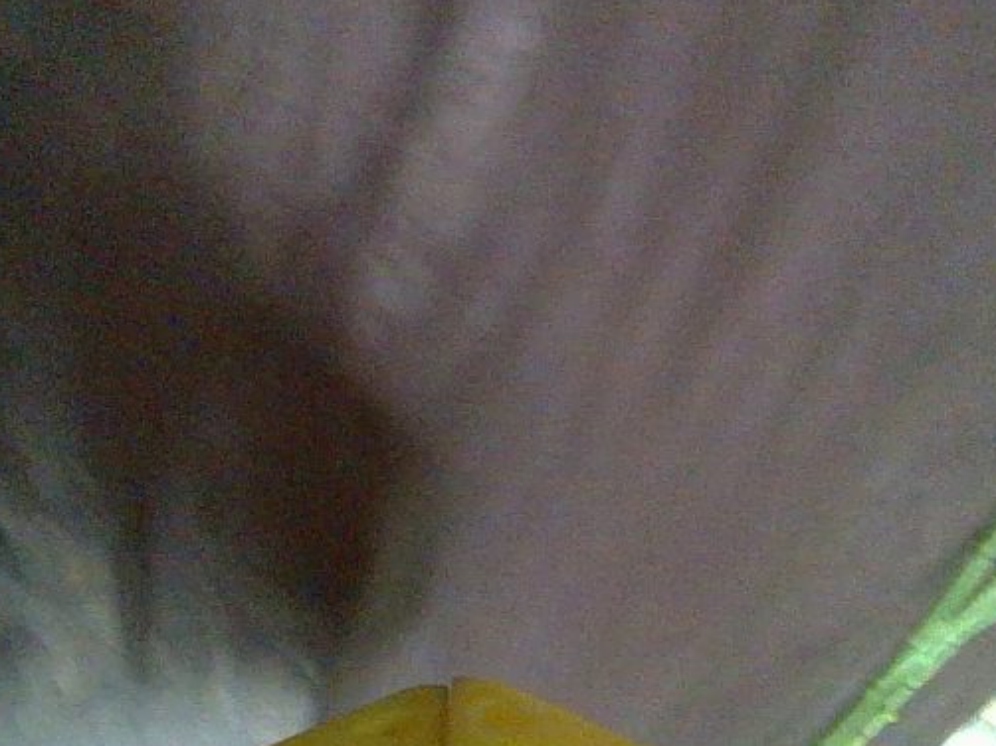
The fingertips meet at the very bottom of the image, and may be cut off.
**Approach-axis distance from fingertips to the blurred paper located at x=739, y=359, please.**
3.7 cm

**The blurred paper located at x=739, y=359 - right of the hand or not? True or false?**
True

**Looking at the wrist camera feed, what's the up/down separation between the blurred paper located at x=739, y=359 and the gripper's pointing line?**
Up by 3.3 cm

